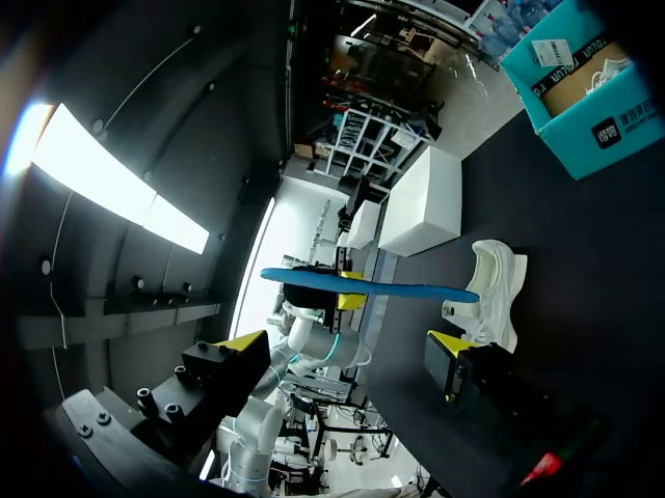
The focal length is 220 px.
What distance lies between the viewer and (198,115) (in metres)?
2.044

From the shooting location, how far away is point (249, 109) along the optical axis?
3.133 meters

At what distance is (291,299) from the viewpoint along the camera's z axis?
33.3 centimetres

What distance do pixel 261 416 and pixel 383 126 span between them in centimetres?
414.7

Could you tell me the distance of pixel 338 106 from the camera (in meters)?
2.795

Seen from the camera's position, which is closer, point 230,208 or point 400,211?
point 400,211

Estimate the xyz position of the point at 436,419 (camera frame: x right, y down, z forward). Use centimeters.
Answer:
(22.8, 42.3, 40.9)

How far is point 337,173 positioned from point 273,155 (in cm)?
164.3

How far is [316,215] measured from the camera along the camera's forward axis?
5.090 m

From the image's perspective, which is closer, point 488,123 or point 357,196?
point 488,123

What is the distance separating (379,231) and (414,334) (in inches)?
38.02

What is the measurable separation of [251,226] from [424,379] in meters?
5.034

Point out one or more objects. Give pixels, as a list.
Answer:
- insole (363, 284)

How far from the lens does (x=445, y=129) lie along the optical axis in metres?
2.529

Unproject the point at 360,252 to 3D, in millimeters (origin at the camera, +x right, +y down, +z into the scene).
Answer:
(107, -26, 1992)

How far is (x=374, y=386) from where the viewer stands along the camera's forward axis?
2.742 feet

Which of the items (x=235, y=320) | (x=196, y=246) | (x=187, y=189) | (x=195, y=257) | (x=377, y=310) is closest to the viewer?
(x=377, y=310)

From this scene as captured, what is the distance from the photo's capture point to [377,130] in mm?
3795
